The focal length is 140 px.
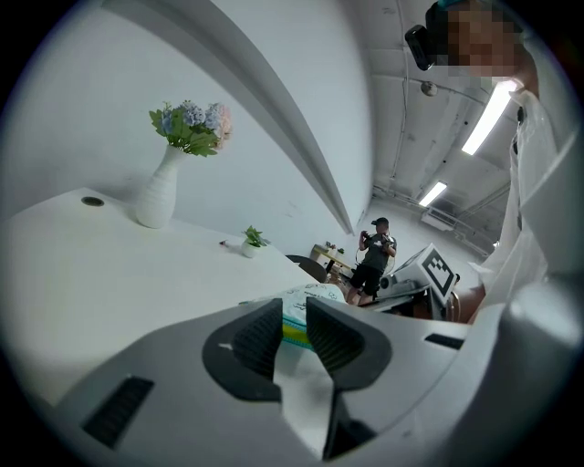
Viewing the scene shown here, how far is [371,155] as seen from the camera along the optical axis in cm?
214.4

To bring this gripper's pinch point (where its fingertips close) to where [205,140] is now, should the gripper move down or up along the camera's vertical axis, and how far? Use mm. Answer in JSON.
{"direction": "up", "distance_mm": 268}

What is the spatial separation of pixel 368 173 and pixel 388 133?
33.37 inches

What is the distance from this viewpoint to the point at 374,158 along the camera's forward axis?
96.33 inches

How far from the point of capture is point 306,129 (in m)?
0.720

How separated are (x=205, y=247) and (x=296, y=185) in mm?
909

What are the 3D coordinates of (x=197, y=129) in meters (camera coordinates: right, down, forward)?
(-0.195, -0.217, 0.215)

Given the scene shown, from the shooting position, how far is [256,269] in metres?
0.364

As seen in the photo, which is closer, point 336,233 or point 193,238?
point 193,238

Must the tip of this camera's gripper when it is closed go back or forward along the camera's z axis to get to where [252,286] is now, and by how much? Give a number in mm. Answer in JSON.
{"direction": "forward", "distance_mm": 161}

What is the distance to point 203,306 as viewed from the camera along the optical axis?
15.6 cm

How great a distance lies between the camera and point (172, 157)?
0.786 ft

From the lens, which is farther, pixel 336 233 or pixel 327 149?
pixel 336 233

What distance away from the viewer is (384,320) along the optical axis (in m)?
0.061

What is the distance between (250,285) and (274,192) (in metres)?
0.768

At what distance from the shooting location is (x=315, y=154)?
0.964 m

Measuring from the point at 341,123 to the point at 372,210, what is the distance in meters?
3.907

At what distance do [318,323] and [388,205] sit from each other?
5037 millimetres

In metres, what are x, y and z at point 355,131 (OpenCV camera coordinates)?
(0.686, -1.097, 1.207)

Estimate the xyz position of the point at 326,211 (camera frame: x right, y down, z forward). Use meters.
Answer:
(0.471, -0.308, 1.824)

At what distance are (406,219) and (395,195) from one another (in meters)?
0.907

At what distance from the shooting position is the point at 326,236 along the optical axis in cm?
229.9

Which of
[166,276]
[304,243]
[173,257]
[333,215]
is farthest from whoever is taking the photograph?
[333,215]

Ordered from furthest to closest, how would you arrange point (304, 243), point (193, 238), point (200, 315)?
1. point (304, 243)
2. point (193, 238)
3. point (200, 315)

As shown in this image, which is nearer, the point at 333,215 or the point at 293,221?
the point at 293,221

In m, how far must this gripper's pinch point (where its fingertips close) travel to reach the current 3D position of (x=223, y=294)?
0.160

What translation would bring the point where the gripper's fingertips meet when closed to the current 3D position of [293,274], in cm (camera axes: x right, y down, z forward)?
(-0.1, 8.2, 34.5)
